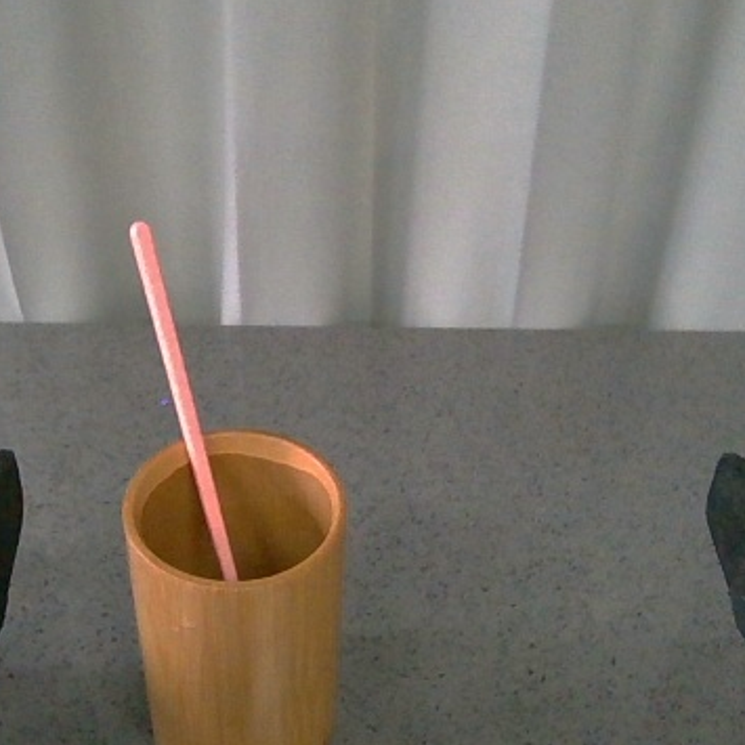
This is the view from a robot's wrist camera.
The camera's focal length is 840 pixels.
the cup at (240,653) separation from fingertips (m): 0.22
